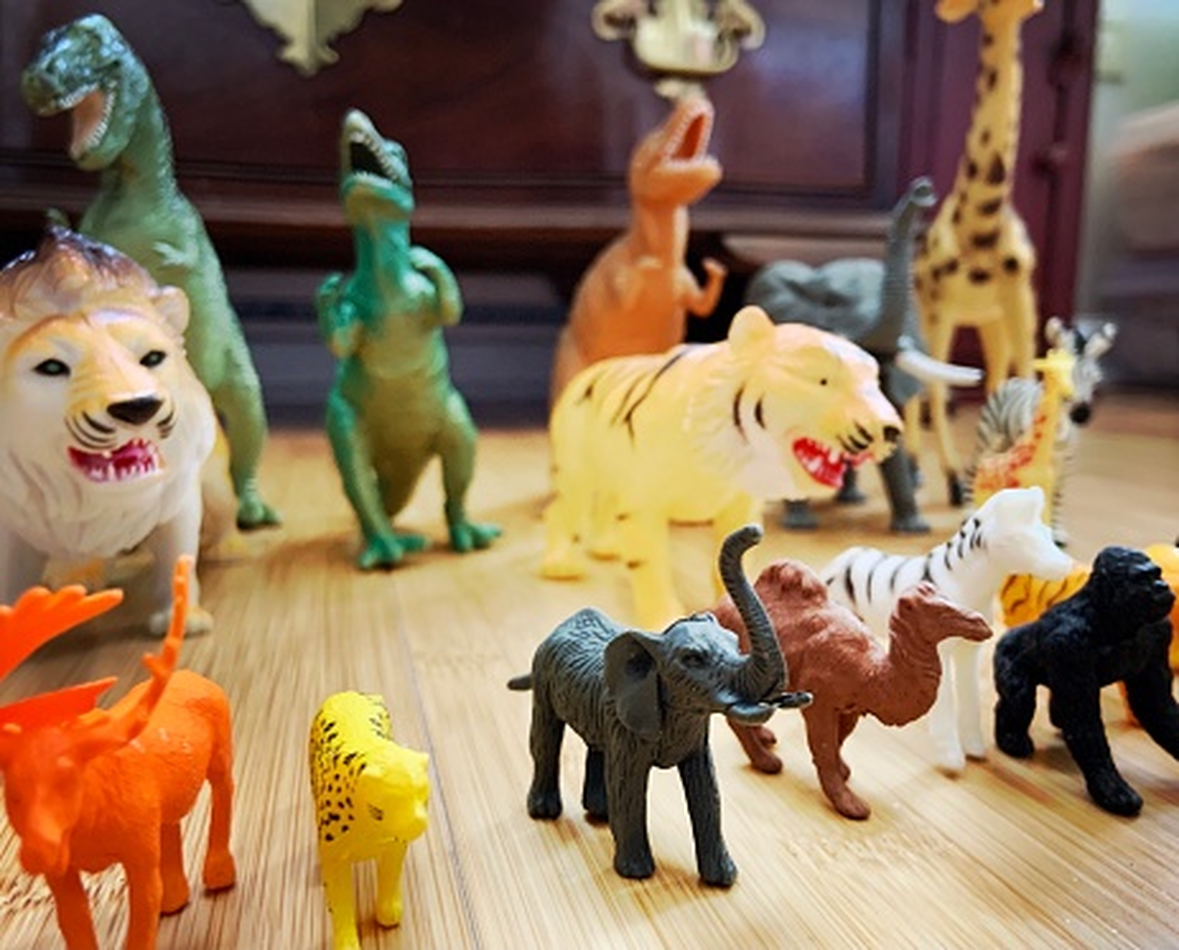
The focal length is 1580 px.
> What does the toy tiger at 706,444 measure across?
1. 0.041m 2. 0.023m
1
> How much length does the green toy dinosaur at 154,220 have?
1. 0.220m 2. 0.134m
2
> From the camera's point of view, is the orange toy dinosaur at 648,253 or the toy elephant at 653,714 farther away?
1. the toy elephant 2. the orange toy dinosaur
2
